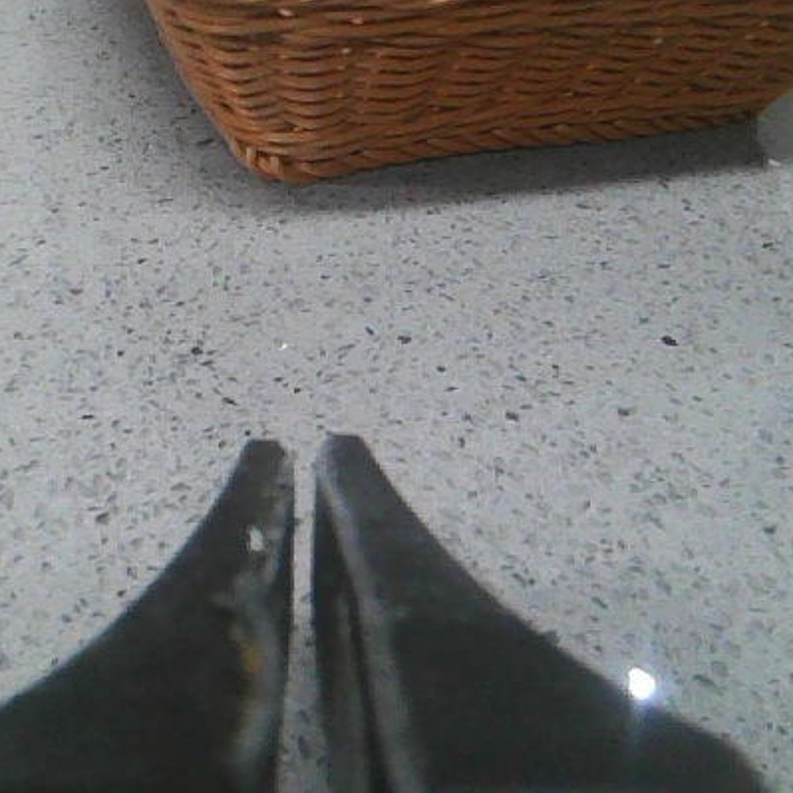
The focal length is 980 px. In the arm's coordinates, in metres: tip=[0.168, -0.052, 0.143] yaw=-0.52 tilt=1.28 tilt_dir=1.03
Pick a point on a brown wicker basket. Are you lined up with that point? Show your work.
Brown wicker basket: at (368, 2)
Where the gripper would land if lowered vertically: (270, 727)
Offset right in the image: about 0.012 m
Offset up in the image: about 0.124 m
Image right, in the arm's axes = (cos(yaw), sin(yaw)) = (cos(-0.52), sin(-0.52)) = (0.868, -0.497)
Image up, in the arm's axes = (-sin(yaw), cos(yaw)) = (0.497, 0.868)
Move = offset right * image right + offset up * image up = 0.012 * (0.868, -0.497) + 0.124 * (0.497, 0.868) = (0.072, 0.102) m
Target = tip + move = (0.168, -0.052) + (0.072, 0.102) = (0.240, 0.050) m
Length of the move = sqrt(0.072^2 + 0.102^2) = 0.125 m
Lined up (within 0.02 m)? 0.125 >= 0.02, so no
